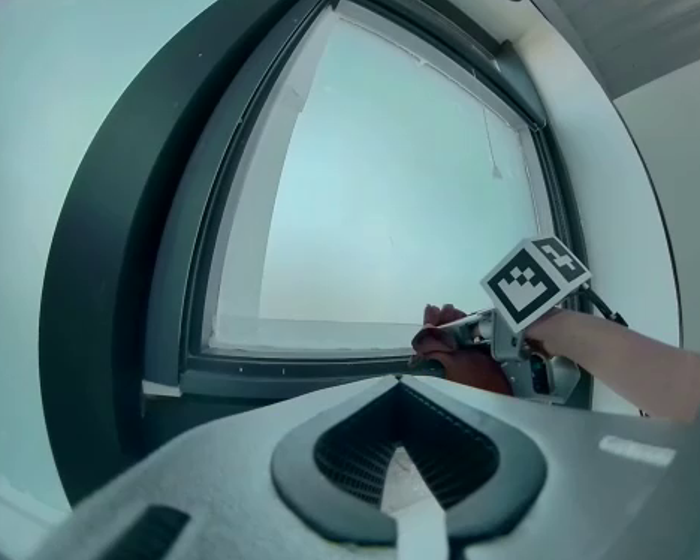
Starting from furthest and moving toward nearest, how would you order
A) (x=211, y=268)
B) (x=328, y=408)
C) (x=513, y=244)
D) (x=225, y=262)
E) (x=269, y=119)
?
(x=513, y=244) > (x=269, y=119) > (x=225, y=262) > (x=211, y=268) > (x=328, y=408)

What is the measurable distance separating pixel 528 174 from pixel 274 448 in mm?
892

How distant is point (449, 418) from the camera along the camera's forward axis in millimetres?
71

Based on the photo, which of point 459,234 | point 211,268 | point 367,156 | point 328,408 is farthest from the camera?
point 459,234

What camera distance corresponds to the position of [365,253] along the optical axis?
12.55 inches

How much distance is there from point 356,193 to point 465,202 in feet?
0.82

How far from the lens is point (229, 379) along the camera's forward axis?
0.17 meters

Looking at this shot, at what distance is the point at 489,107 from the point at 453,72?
7.44 inches

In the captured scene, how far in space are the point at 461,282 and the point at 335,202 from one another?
0.26 metres

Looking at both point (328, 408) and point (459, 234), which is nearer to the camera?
point (328, 408)

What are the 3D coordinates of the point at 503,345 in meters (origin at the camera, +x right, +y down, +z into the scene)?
(0.145, 0.065, 0.183)

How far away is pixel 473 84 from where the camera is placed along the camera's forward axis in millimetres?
466

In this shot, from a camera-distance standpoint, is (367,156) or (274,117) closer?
(274,117)

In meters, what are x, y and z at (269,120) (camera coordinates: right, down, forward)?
(-0.125, -0.229, 0.287)

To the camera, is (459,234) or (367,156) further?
(459,234)

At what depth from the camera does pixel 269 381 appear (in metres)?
0.19

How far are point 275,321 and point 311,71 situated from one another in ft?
1.39

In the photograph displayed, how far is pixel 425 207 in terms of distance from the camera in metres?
0.37

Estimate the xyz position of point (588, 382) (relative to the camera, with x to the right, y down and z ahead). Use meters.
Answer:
(0.633, 0.299, 0.382)

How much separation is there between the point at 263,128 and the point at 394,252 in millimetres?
264

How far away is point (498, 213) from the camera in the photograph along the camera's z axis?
45.7 cm

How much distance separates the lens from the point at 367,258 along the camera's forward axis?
31.8 cm

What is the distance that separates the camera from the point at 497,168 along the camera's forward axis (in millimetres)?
490
